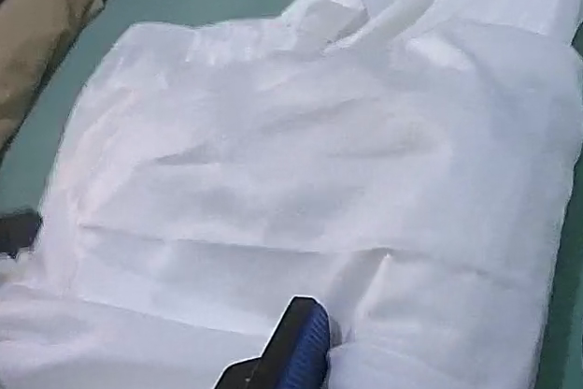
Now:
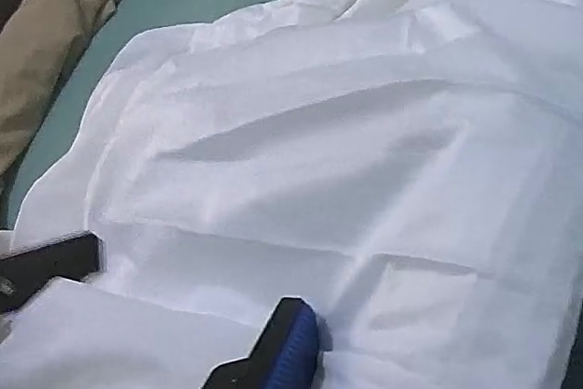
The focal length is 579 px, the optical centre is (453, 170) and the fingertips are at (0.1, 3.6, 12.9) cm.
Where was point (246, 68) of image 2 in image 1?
[242, 84]
